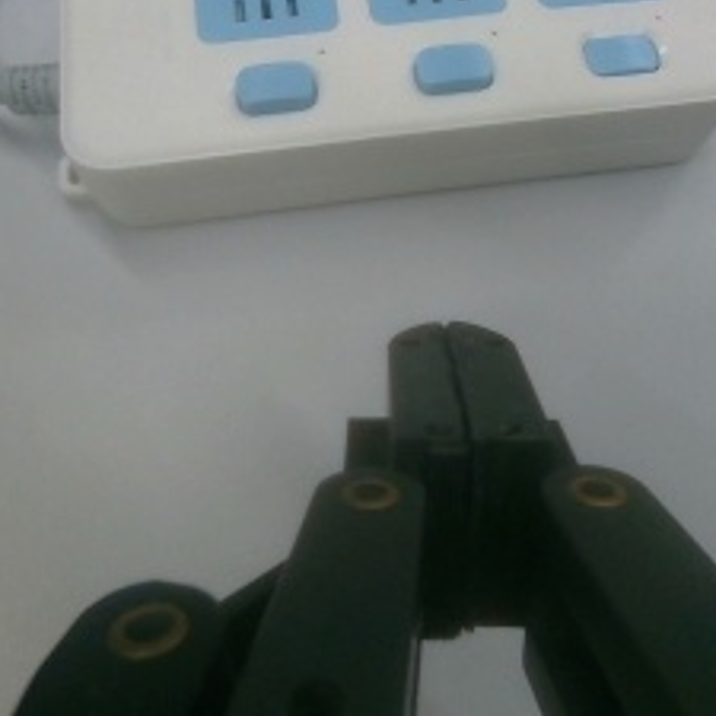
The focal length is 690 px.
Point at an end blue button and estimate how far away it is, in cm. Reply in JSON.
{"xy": [275, 87], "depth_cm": 15.8}
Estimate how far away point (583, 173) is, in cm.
18.7
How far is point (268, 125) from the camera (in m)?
0.16
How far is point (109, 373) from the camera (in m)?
0.17
